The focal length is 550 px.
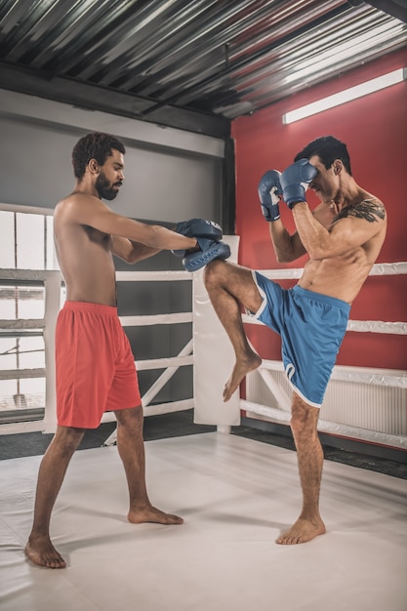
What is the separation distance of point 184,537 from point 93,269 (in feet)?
3.90

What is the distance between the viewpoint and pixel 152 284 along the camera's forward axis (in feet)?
20.5

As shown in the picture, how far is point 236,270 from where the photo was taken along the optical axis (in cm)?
242

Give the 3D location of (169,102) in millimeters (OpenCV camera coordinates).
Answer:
(-275, -1632, 4414)

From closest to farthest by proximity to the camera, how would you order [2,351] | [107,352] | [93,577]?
[93,577], [107,352], [2,351]

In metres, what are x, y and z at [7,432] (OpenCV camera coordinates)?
(-1.26, 0.82, 3.52)

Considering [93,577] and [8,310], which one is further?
[8,310]

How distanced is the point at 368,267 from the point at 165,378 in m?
2.27

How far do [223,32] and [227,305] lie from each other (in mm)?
2050

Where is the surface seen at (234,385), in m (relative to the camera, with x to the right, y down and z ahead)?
(0.13, 0.34, 2.35)

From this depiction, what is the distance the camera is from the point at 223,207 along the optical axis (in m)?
5.03

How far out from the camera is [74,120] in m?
4.08

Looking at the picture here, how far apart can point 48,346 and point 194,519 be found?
1760mm

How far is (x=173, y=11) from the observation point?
320 centimetres

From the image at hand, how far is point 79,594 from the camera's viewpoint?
1796 millimetres

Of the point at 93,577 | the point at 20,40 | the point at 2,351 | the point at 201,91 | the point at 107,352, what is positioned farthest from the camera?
the point at 2,351

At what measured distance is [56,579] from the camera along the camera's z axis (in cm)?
191

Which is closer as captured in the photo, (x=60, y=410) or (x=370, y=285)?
(x=60, y=410)

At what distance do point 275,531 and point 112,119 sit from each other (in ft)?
10.7

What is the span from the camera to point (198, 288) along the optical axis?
439cm

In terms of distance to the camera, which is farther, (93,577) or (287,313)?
(287,313)

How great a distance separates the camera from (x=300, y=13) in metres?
3.28

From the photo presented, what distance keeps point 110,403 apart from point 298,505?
109cm
